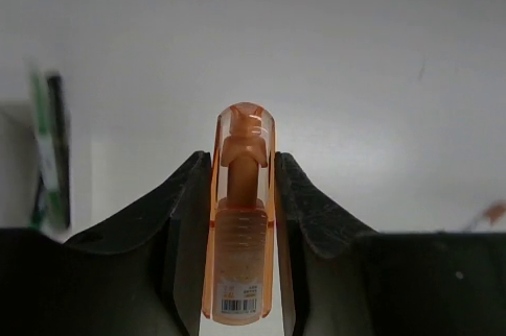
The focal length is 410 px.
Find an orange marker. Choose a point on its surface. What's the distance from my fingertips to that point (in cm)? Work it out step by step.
Where the fingertips would meet: pixel (243, 159), depth ≈ 14.9 cm
Orange marker: pixel (240, 242), depth ≈ 14.6 cm
Forward = object depth - fingertip depth = 14.6 - 14.9 = -0.3 cm
Right of the fingertips ≈ -0.1 cm
Down from the fingertips ≈ 2.9 cm
Straight-line distance = sqrt(forward^2 + right^2 + down^2) = sqrt((-0.3)^2 + (-0.1)^2 + 2.9^2) = 2.9 cm
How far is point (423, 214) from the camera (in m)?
0.386
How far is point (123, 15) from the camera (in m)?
0.369
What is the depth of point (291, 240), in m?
0.073
